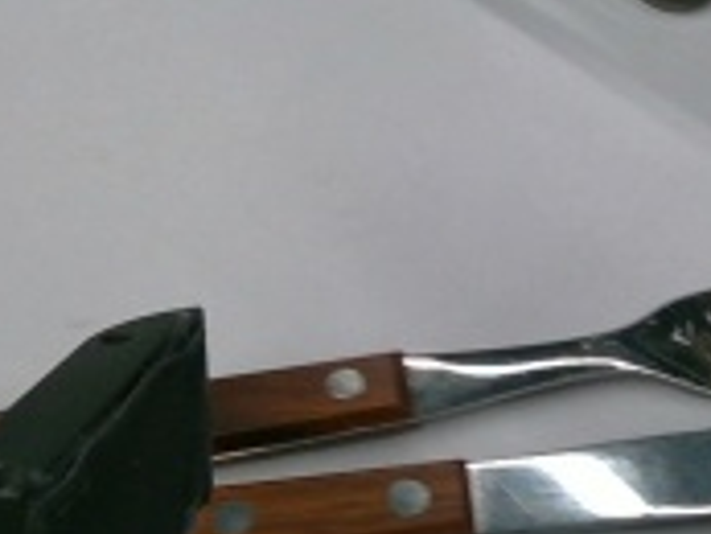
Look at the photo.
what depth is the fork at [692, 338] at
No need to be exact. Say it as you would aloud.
six inches
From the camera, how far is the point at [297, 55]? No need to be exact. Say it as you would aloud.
nine inches
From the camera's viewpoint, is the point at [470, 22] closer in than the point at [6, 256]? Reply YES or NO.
NO
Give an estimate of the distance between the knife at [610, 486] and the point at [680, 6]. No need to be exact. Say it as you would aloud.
five inches
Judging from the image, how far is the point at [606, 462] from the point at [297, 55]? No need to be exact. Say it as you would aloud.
five inches
